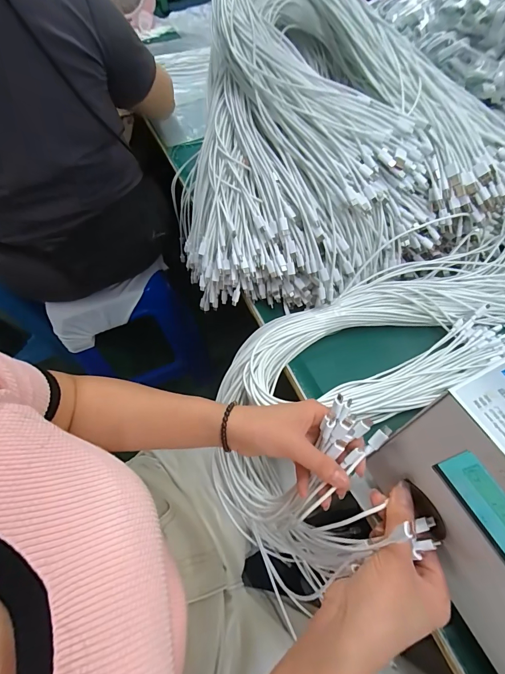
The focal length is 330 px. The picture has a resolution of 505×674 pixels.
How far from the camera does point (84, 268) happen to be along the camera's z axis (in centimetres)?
73.2

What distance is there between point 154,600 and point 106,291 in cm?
75.8

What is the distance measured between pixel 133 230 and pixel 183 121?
1.151 feet

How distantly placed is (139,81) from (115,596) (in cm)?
75.1

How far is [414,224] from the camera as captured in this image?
17.20 inches

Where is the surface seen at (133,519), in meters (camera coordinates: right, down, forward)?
(-0.082, 0.125, 0.244)

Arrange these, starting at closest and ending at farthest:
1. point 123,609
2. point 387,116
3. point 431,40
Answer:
point 123,609
point 387,116
point 431,40

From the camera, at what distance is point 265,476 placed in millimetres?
467

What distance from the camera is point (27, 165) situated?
0.536 metres

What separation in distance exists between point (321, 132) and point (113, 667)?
0.515 meters

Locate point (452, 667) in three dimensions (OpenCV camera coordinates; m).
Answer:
(0.181, 0.295, 0.320)

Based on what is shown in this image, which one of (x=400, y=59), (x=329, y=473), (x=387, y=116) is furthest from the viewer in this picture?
(x=400, y=59)

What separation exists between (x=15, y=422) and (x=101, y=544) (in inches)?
3.67

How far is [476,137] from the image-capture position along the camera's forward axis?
1.406 ft

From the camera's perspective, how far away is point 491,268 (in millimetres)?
486

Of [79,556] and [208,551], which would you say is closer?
[79,556]

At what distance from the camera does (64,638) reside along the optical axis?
0.182 meters

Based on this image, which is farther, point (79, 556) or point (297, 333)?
point (297, 333)

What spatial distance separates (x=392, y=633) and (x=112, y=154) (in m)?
0.736

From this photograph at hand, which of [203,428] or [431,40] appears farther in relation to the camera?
[431,40]

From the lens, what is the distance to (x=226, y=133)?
1.573 feet

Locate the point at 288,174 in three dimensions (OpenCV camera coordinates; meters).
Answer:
(0.047, -0.213, 0.419)

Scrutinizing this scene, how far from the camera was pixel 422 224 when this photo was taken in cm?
43.2
